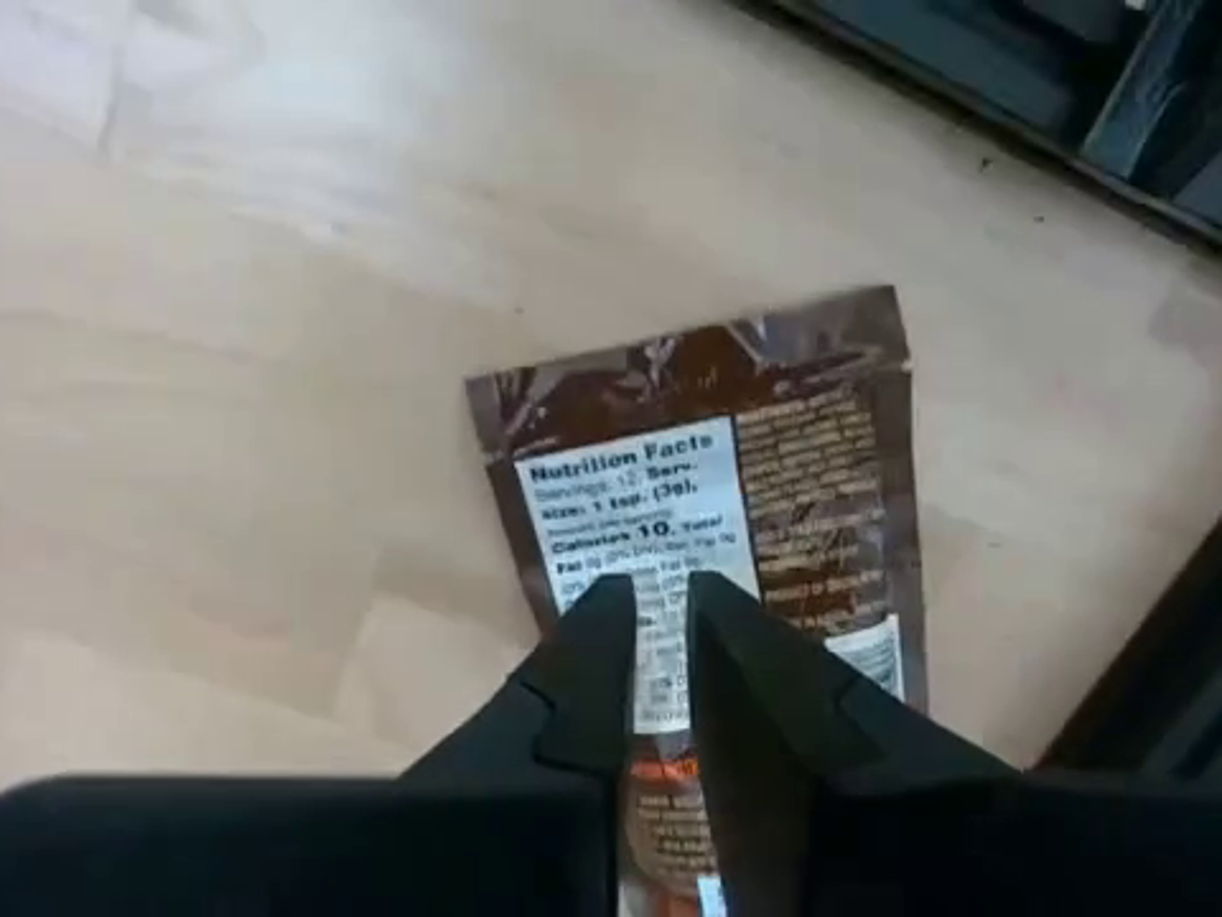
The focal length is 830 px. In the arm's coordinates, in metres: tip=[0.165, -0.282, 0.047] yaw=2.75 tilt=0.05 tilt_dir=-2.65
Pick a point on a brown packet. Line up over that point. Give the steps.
Brown packet: pixel (696, 449)
Spot straight below the gripper: (626, 475)
Gap right in the picture ≈ 0.014 m
Gap up in the picture ≈ 0.006 m
Picture right, in the arm's axes = (cos(yaw), sin(yaw)) = (cos(2.75), sin(2.75)) = (-0.924, 0.382)
Picture up, in the arm's axes = (-sin(yaw), cos(yaw)) = (-0.382, -0.924)
Move = gap right × picture right + gap up × picture up = 0.014 × (-0.924, 0.382) + 0.006 × (-0.382, -0.924) = (-0.015, 0.000) m
Goal = tip + move = (0.165, -0.282) + (-0.015, 0.000) = (0.150, -0.282) m
Distance to move = √((-0.015)² + 0.000²) = 0.015 m
Lined up to begin with (within 0.02 m)? 0.015 < 0.02, so yes
